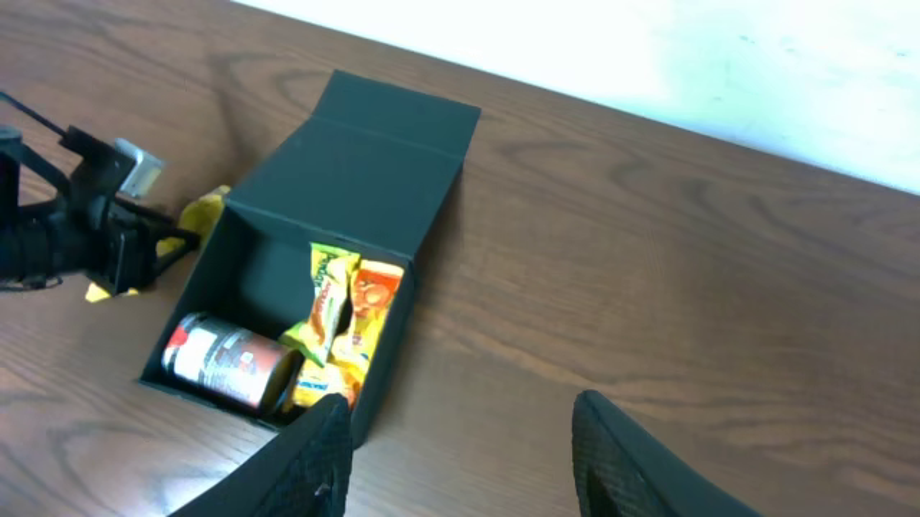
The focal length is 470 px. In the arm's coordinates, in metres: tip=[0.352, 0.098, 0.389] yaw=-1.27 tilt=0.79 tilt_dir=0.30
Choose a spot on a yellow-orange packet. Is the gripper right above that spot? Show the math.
Yellow-orange packet: at (308, 336)
Going straight down, the gripper lands at: (457, 433)
Error right in the picture ≈ -0.149 m
Error up in the picture ≈ 0.088 m
Picture right, in the arm's axes = (cos(yaw), sin(yaw)) = (cos(-1.27), sin(-1.27)) = (0.296, -0.955)
Picture up, in the arm's axes = (-sin(yaw), cos(yaw)) = (0.955, 0.296)
Move = error right · picture right + error up · picture up = -0.149 · (0.296, -0.955) + 0.088 · (0.955, 0.296) = (0.040, 0.168) m
New position = tip + move = (0.352, 0.098) + (0.040, 0.168) = (0.392, 0.266) m
Length of the move = √(0.040² + 0.168²) = 0.173 m
Lined up (within 0.02 m)? 0.173 ≥ 0.02, so no
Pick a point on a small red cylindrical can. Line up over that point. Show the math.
Small red cylindrical can: at (219, 356)
Going straight down, the gripper lands at: (457, 433)
Error right in the picture ≈ -0.217 m
Error up in the picture ≈ 0.062 m
Picture right, in the arm's axes = (cos(yaw), sin(yaw)) = (cos(-1.27), sin(-1.27)) = (0.296, -0.955)
Picture up, in the arm's axes = (-sin(yaw), cos(yaw)) = (0.955, 0.296)
Move = error right · picture right + error up · picture up = -0.217 · (0.296, -0.955) + 0.062 · (0.955, 0.296) = (-0.005, 0.226) m
New position = tip + move = (0.352, 0.098) + (-0.005, 0.226) = (0.347, 0.324) m
Length of the move = √((-0.005)² + 0.226²) = 0.226 m
Lined up before moving (within 0.02 m)? 0.226 ≥ 0.02, so no
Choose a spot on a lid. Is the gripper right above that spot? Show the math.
Lid: at (355, 178)
Going straight down, the gripper lands at: (457, 433)
Error right in the picture ≈ -0.114 m
Error up in the picture ≈ 0.259 m
Picture right, in the arm's axes = (cos(yaw), sin(yaw)) = (cos(-1.27), sin(-1.27)) = (0.296, -0.955)
Picture up, in the arm's axes = (-sin(yaw), cos(yaw)) = (0.955, 0.296)
Move = error right · picture right + error up · picture up = -0.114 · (0.296, -0.955) + 0.259 · (0.955, 0.296) = (0.214, 0.186) m
New position = tip + move = (0.352, 0.098) + (0.214, 0.186) = (0.566, 0.284) m
Length of the move = √(0.214² + 0.186²) = 0.284 m
Lined up (within 0.02 m)? 0.284 ≥ 0.02, so no
